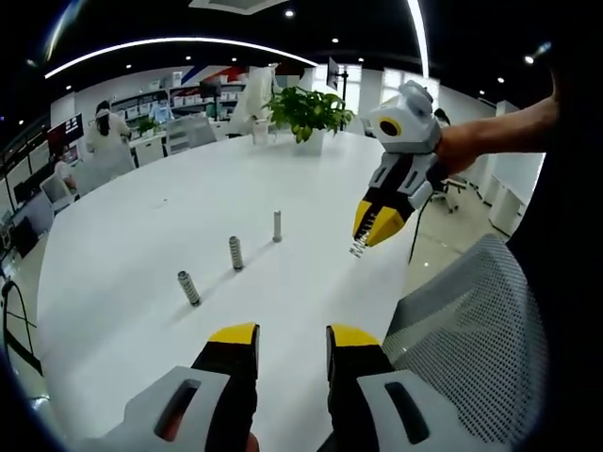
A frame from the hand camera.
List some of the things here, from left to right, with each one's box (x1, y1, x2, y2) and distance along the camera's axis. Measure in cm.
1. white cabinet: [134, 137, 164, 168]; 202.7 cm
2. green potted plant: [138, 117, 158, 137]; 223.9 cm
3. gray mesh chair: [165, 117, 190, 154]; 228.5 cm
4. gray mesh chair: [186, 116, 217, 148]; 220.2 cm
5. computer monitor: [199, 78, 221, 98]; 287.5 cm
6. white cabinet: [210, 121, 229, 140]; 283.2 cm
7. green potted plant: [264, 87, 353, 153]; 72.0 cm
8. computer monitor: [326, 57, 339, 91]; 156.0 cm

